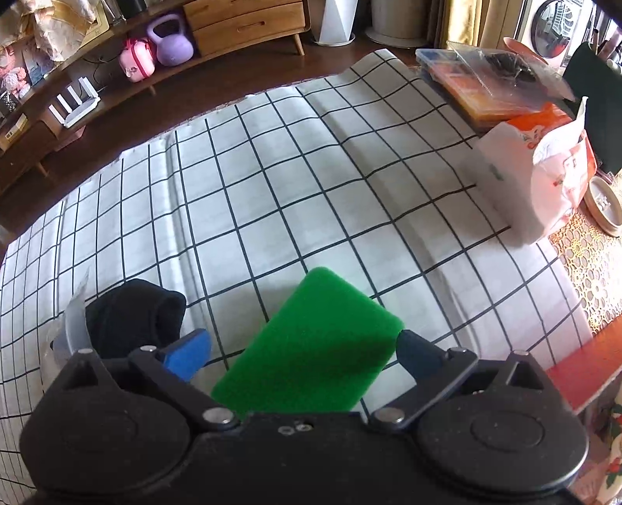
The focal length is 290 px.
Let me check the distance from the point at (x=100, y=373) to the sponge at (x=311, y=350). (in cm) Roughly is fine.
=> 9 centimetres
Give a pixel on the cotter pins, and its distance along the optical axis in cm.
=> Not found
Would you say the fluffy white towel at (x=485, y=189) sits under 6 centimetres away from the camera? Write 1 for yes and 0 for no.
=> No fluffy white towel in this image
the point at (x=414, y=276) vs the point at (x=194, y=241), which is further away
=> The point at (x=194, y=241)
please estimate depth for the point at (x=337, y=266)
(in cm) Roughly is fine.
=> 20 centimetres
